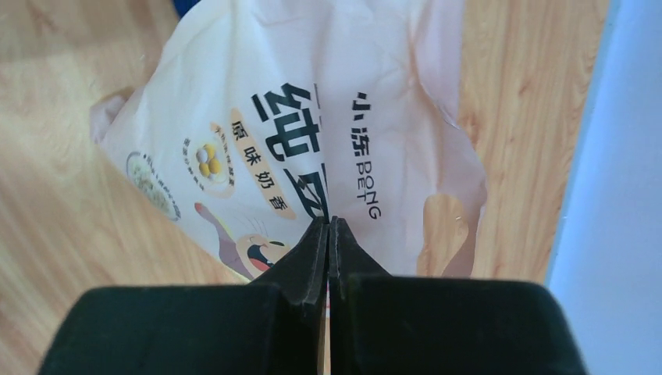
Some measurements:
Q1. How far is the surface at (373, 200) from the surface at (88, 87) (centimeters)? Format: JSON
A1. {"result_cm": 23.9}

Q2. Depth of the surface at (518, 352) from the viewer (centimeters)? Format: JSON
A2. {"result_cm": 3.0}

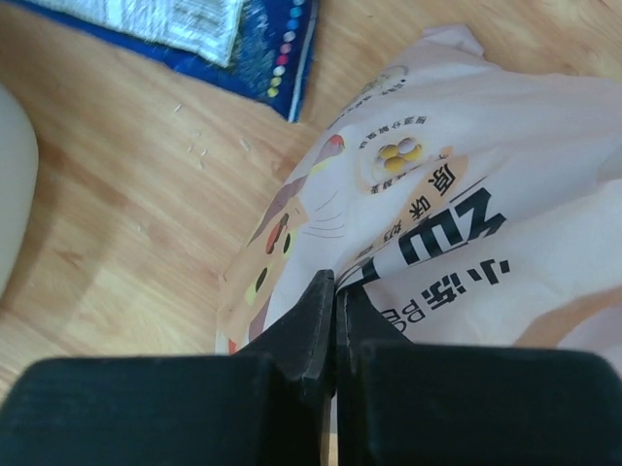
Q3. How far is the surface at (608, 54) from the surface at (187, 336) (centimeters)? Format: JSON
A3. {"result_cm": 35.6}

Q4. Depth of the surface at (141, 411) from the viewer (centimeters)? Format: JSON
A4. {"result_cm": 3.2}

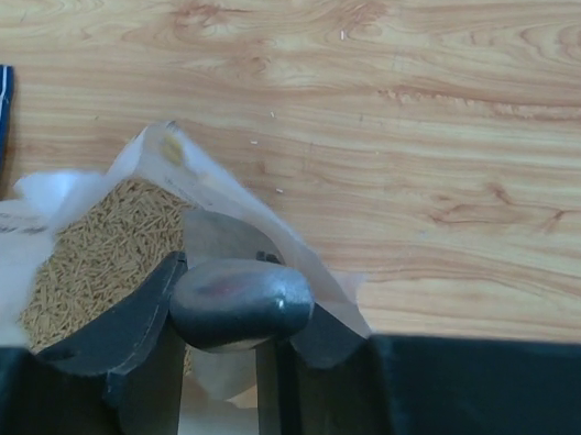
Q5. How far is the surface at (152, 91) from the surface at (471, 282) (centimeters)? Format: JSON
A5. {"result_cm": 26.1}

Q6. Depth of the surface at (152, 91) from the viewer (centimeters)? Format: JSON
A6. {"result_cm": 33.8}

